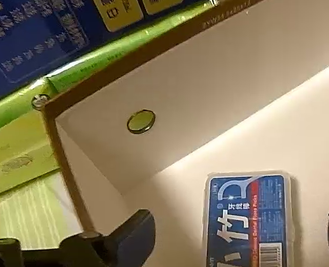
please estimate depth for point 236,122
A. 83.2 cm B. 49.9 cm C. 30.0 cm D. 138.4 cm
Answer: C
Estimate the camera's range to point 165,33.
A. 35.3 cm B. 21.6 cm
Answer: B
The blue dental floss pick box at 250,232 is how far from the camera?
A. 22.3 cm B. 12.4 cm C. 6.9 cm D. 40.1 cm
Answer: A
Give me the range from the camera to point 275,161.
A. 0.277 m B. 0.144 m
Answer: A
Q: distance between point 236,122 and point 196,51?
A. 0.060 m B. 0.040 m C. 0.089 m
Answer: C
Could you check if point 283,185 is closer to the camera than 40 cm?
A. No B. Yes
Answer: B
